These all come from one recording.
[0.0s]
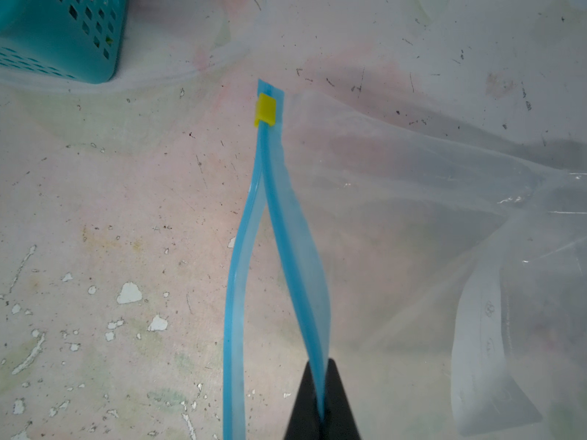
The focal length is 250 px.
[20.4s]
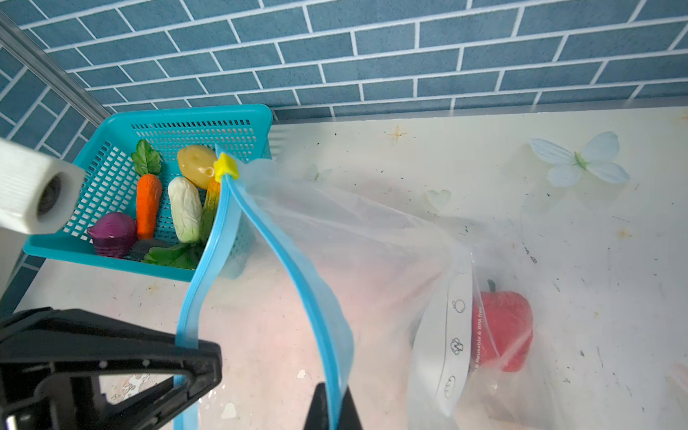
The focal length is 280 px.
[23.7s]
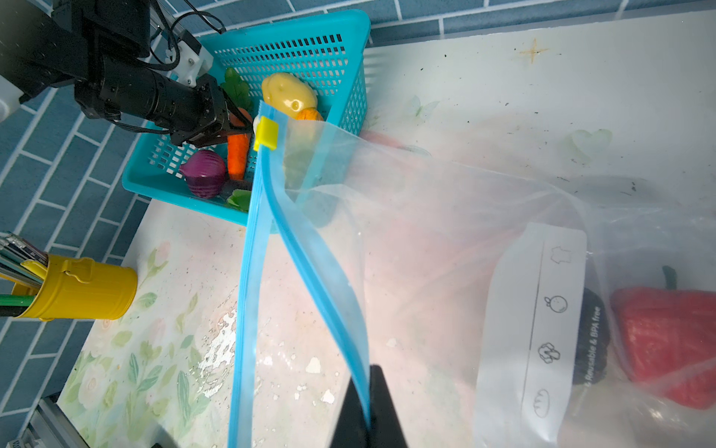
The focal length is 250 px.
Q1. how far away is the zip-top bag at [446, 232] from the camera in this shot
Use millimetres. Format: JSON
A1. {"value_mm": 292}

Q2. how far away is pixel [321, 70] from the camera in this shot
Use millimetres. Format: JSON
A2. {"value_mm": 370}

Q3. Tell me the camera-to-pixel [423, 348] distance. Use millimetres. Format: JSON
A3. {"value_mm": 267}

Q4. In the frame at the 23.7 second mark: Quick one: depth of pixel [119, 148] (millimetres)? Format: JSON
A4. {"value_mm": 513}

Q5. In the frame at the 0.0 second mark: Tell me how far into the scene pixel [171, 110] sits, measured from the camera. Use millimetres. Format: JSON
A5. {"value_mm": 242}

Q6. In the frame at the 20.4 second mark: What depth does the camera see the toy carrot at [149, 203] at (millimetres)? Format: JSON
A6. {"value_mm": 495}

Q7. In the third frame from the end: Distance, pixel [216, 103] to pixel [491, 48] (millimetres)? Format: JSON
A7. {"value_mm": 273}

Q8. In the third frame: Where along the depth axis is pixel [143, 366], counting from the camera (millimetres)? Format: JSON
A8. {"value_mm": 403}

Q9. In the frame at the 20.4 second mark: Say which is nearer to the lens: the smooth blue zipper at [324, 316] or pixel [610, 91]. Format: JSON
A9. {"value": "smooth blue zipper at [324, 316]"}

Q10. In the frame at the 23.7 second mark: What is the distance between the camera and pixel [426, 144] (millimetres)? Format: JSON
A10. {"value_mm": 334}

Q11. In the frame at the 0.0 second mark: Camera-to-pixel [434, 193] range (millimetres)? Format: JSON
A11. {"value_mm": 226}

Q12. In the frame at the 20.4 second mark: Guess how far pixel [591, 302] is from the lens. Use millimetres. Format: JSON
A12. {"value_mm": 323}

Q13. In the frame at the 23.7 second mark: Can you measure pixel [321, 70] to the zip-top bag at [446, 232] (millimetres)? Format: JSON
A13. {"value_mm": 284}

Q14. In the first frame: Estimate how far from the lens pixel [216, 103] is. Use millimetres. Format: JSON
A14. {"value_mm": 240}

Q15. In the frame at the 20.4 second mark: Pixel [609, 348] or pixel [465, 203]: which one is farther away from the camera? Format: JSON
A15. {"value": "pixel [465, 203]"}

